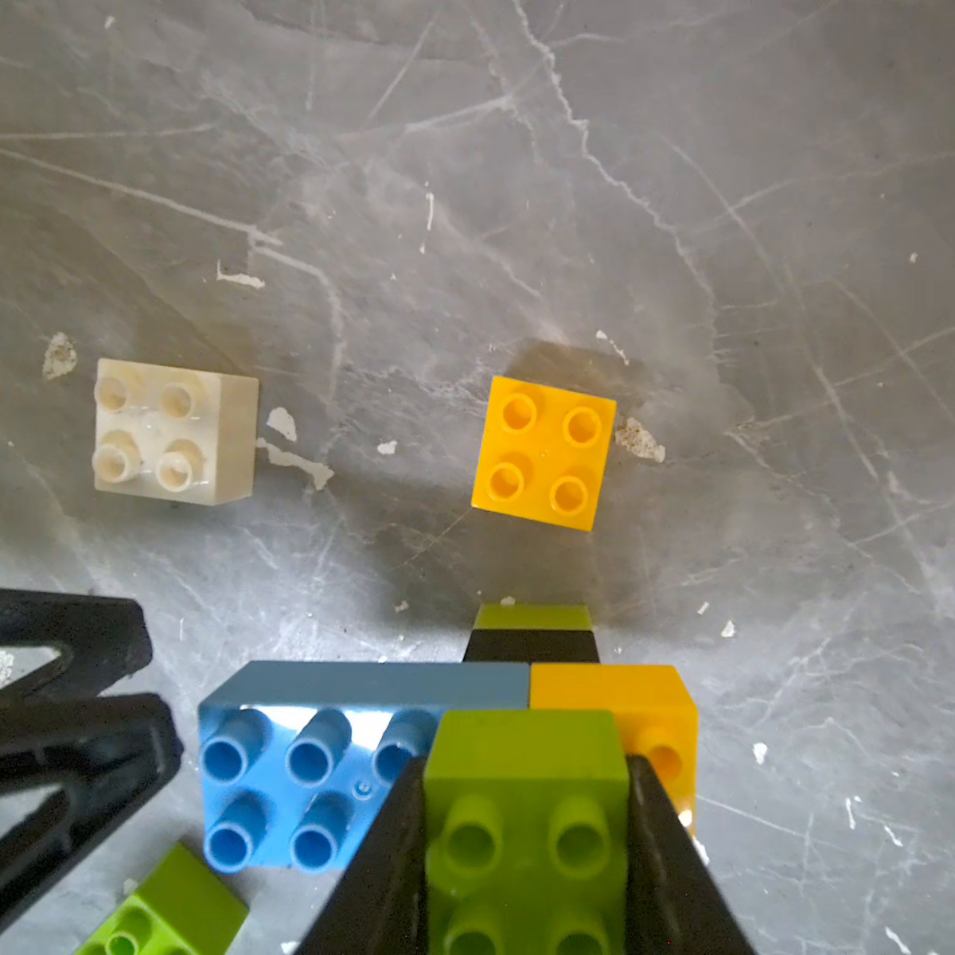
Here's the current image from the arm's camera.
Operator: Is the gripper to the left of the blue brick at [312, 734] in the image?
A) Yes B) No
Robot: B
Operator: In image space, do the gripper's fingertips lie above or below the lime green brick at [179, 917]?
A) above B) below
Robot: A
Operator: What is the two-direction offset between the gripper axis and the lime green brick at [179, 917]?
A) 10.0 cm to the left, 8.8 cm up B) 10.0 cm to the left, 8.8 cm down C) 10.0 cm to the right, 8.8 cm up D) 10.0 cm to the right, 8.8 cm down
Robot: B
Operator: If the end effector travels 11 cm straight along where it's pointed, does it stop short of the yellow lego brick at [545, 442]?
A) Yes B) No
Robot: B
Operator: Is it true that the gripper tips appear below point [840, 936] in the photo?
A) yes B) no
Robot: B
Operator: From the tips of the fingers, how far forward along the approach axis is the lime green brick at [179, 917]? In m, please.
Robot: 0.022 m
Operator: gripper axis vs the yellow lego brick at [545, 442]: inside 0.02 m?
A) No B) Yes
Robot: A
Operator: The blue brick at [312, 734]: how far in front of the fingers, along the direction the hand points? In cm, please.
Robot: 0.7 cm
